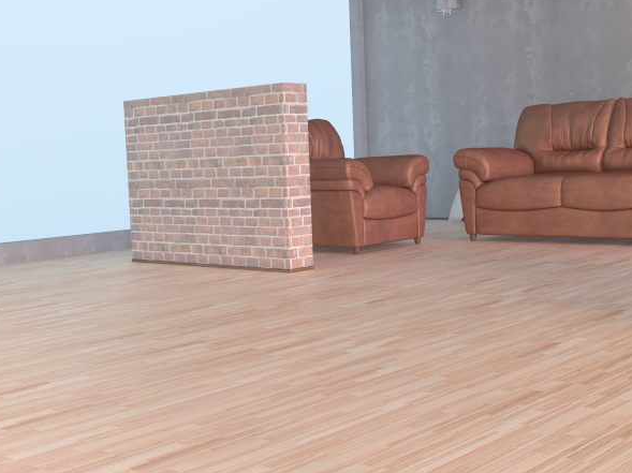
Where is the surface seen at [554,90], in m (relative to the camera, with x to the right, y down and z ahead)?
(2.00, -1.23, 8.17)

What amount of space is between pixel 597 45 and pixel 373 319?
16.4ft

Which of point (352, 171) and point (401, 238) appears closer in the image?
point (352, 171)

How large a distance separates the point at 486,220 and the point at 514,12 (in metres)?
2.51

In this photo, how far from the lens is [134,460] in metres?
2.06

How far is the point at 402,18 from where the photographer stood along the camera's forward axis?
9086 mm

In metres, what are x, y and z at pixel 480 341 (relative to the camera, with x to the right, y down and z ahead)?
(0.55, 0.36, 3.25)

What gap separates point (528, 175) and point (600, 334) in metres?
3.36

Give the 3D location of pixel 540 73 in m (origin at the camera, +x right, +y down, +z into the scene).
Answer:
(1.90, -1.38, 8.23)

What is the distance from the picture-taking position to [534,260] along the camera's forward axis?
5523 mm

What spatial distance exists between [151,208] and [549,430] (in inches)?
167

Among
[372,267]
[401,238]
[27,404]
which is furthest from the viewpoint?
[401,238]

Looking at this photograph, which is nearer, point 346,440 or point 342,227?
point 346,440

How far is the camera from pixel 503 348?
313 centimetres

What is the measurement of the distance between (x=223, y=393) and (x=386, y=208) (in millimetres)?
3825

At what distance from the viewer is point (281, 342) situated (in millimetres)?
3336

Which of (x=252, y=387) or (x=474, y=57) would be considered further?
(x=474, y=57)

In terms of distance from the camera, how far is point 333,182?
6137 millimetres

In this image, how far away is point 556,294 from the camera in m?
4.22

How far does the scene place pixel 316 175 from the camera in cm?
620

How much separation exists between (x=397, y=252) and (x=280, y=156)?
4.20 feet

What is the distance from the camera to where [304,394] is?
2603 millimetres

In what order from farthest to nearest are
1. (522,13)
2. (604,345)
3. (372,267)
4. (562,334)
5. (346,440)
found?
(522,13) → (372,267) → (562,334) → (604,345) → (346,440)
